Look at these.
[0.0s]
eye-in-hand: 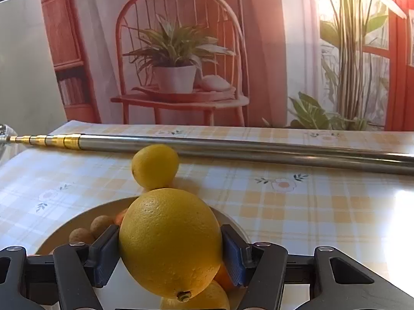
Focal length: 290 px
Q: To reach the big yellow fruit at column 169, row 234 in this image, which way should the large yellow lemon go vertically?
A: up
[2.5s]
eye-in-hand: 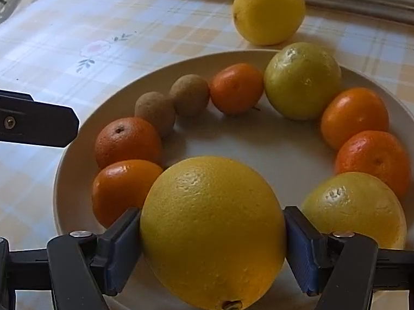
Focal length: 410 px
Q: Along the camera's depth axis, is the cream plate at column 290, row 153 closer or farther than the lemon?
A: farther
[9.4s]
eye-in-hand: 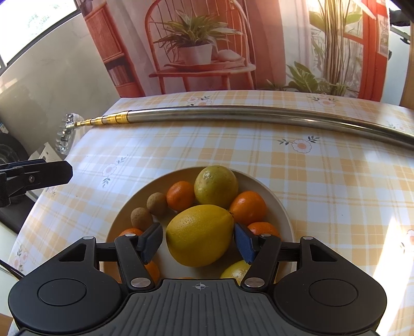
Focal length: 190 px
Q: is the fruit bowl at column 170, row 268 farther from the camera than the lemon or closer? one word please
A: farther
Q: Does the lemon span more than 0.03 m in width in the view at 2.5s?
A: yes
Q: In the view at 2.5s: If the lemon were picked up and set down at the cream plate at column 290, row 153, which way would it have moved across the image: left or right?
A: right
